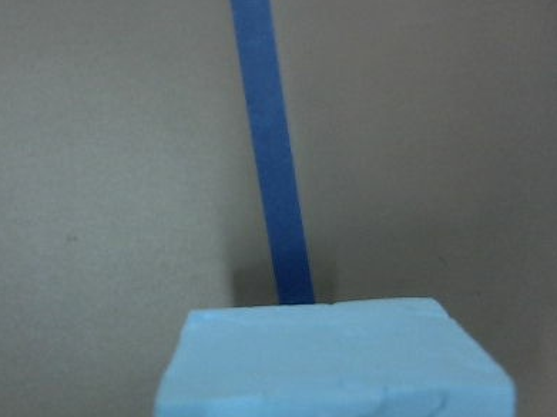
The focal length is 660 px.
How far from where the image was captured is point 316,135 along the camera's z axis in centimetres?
17.5

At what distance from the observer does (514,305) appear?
18.4 cm

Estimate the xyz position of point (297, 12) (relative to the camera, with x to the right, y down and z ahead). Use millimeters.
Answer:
(5, -50, 168)

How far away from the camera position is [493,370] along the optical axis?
4.48 inches

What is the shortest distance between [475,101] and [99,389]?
133mm

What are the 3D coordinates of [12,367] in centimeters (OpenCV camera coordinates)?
(-7.8, 4.7, 19.2)

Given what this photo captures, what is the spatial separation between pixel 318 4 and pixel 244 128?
0.037m

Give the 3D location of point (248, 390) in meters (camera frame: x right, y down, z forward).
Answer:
(-0.005, 0.031, 0.111)

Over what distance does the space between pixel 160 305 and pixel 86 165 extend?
0.044m

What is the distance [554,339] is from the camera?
0.186 m

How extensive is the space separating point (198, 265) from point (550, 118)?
10.2 cm

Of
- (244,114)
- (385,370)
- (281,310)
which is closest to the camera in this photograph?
(385,370)

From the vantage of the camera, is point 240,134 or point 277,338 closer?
point 277,338

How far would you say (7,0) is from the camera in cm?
16.9

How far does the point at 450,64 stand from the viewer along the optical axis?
0.558ft

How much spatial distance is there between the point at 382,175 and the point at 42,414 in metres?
0.122

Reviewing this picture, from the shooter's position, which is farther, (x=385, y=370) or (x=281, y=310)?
(x=281, y=310)

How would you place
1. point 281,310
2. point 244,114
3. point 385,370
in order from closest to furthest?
point 385,370
point 281,310
point 244,114

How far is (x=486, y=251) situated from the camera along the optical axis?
0.594 ft

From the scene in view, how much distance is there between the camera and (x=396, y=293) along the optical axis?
0.604 feet

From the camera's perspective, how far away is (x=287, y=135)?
0.574ft

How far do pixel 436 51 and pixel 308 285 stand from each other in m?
0.071

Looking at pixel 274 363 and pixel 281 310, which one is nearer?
pixel 274 363
